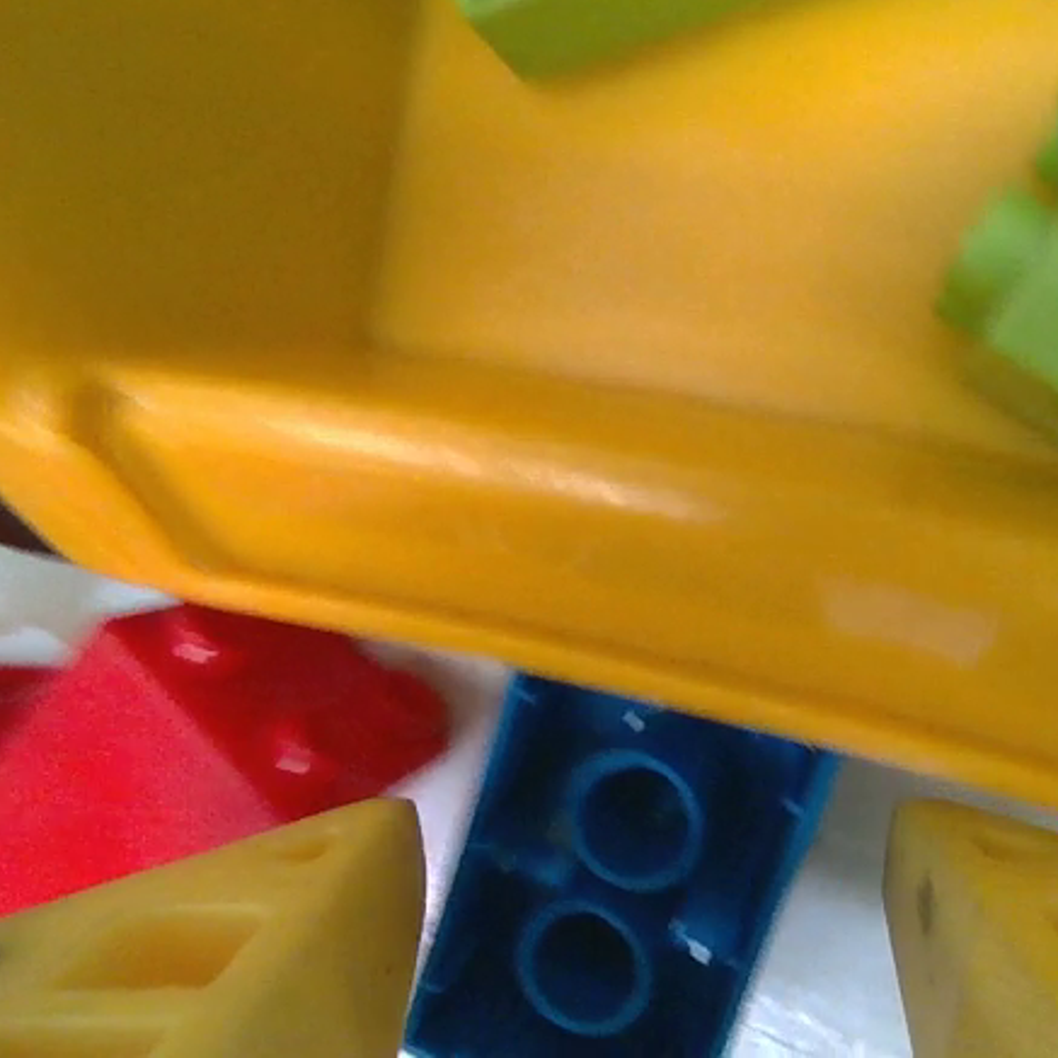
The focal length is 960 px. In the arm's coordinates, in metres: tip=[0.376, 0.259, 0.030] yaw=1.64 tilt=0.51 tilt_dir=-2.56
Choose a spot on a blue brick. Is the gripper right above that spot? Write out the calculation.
Blue brick: at (613, 899)
Going straight down, the gripper lands at: (655, 847)
Error right in the image ≈ -0.004 m
Error up in the image ≈ -0.005 m
Image right, in the arm's axes = (cos(yaw), sin(yaw)) = (cos(1.64), sin(1.64)) = (-0.069, 0.998)
Image up, in the arm's axes = (-sin(yaw), cos(yaw)) = (-0.998, -0.069)
Move = error right × image right + error up × image up = -0.004 × (-0.069, 0.998) + (-0.005) × (-0.998, -0.069) = (0.005, -0.004) m
New position = tip + move = (0.376, 0.259) + (0.005, -0.004) = (0.381, 0.255) m
Distance to move = √(0.005² + (-0.004)²) = 0.006 m
Lined up (within 0.02 m)? 0.006 < 0.02, so yes
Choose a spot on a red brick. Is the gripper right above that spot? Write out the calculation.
Red brick: at (144, 744)
Going straight down, the gripper lands at: (655, 847)
Error right in the image ≈ -0.048 m
Error up in the image ≈ 0.010 m
Image right, in the arm's axes = (cos(yaw), sin(yaw)) = (cos(1.64), sin(1.64)) = (-0.069, 0.998)
Image up, in the arm's axes = (-sin(yaw), cos(yaw)) = (-0.998, -0.069)
Move = error right × image right + error up × image up = -0.048 × (-0.069, 0.998) + 0.010 × (-0.998, -0.069) = (-0.007, -0.049) m
New position = tip + move = (0.376, 0.259) + (-0.007, -0.049) = (0.369, 0.210) m
Distance to move = √((-0.007)² + (-0.049)²) = 0.049 m
Lined up (within 0.02 m)? 0.049 ≥ 0.02, so no
